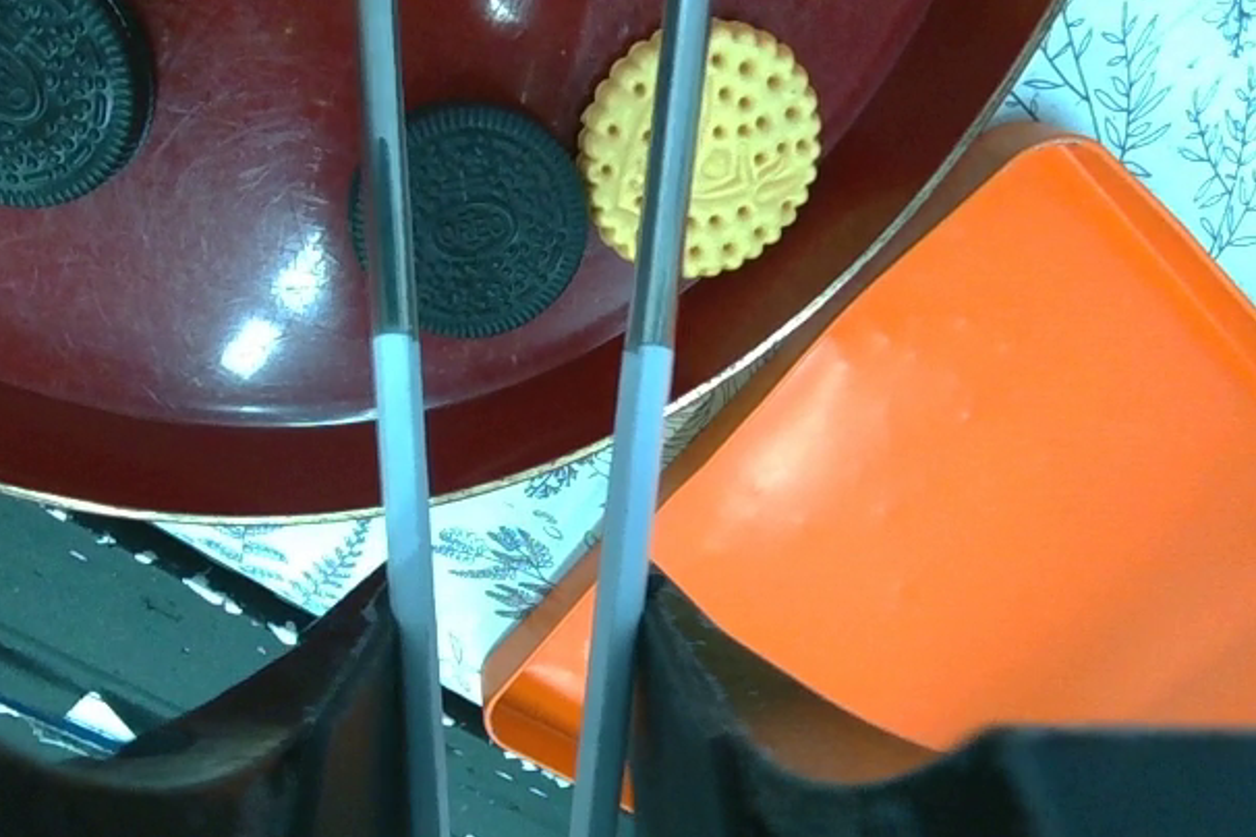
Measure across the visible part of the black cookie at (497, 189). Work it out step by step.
True span ≈ 4.3 cm
Edges: (493, 105), (506, 333)
Span in the image = √((506 - 493)² + (333 - 105)²) = 228 px
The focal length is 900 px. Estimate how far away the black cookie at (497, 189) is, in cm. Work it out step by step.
Distance from the camera = focal length · true span / span in the image = 900 · 4.3 / 228 = 17.0 cm
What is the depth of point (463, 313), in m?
0.181
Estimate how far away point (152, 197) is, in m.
0.174
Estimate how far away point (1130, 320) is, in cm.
21.8
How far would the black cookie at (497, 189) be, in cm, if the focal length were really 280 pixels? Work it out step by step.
Distance from the camera = focal length · true span / span in the image = 280 · 4.3 / 228 = 5.3 cm
